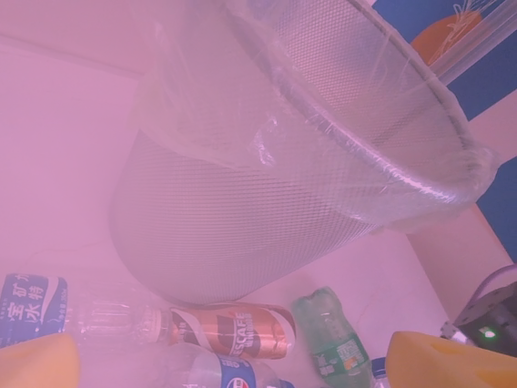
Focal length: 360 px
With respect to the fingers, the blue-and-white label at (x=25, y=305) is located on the left.
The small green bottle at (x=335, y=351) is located 14.7 inches from the end effector's fingertips.
